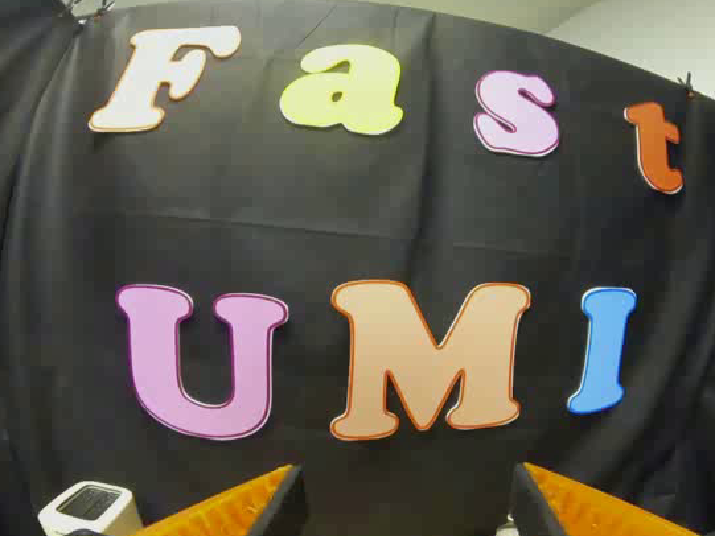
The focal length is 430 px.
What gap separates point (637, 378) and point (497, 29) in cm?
89.0

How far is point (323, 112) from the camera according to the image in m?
0.693

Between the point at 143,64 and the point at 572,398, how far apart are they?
1145 mm

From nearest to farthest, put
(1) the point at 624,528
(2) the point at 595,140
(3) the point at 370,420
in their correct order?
(1) the point at 624,528, (3) the point at 370,420, (2) the point at 595,140

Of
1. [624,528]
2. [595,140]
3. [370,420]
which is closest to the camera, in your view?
[624,528]

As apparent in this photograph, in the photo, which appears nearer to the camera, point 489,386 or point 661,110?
point 489,386

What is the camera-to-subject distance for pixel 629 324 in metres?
0.691

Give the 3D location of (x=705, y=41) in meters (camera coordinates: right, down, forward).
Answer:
(1.097, -0.875, 0.827)

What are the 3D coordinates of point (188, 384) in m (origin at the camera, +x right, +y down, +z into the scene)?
(-0.297, 0.224, 0.664)

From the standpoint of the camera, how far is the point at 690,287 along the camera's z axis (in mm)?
695

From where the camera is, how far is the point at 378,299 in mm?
656

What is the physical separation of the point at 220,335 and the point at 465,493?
54.6 cm

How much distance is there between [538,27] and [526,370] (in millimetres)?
2434

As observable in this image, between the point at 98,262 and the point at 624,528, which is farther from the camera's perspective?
the point at 98,262

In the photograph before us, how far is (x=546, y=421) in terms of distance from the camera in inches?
26.53

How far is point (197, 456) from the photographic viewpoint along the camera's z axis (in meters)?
0.656

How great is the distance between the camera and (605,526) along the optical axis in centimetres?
8.2

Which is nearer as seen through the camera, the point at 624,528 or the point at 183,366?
the point at 624,528

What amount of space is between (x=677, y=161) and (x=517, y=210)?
463 millimetres

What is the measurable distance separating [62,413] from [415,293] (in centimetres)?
74.6

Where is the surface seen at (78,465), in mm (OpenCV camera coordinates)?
(-590, 444, 634)

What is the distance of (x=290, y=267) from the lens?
66.8 cm

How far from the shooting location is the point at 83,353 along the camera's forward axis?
0.661 metres
